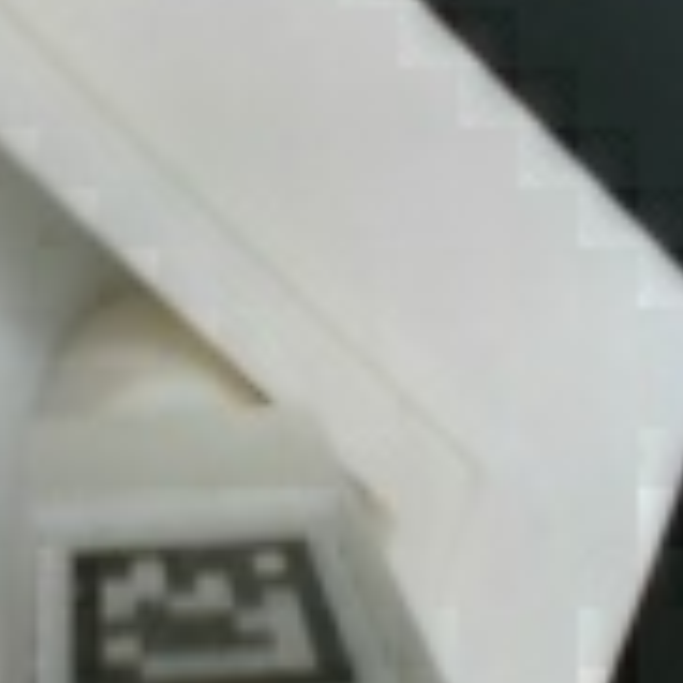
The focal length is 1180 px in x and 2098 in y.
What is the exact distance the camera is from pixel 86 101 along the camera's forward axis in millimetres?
118

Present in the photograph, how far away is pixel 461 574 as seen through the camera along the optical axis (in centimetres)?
13.2

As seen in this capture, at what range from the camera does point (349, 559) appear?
0.092m

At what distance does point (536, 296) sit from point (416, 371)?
0.044ft

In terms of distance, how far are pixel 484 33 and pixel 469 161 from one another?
0.030m

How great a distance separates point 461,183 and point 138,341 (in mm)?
36

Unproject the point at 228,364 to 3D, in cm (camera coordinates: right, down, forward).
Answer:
(-1.2, 0.1, 13.0)

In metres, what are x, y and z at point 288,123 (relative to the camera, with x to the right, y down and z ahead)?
(-0.005, -0.013, 0.123)

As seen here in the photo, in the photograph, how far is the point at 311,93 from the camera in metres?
0.123

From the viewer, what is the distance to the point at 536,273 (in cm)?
13.1

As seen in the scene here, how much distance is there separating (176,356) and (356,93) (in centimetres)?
2.5

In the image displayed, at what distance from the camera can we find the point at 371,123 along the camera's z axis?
12.5cm

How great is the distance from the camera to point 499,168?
0.128 m

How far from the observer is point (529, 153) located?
0.129 meters

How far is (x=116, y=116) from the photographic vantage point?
11.9cm

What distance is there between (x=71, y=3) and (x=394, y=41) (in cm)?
3.3

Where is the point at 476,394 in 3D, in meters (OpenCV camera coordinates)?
(0.014, 0.003, 0.131)
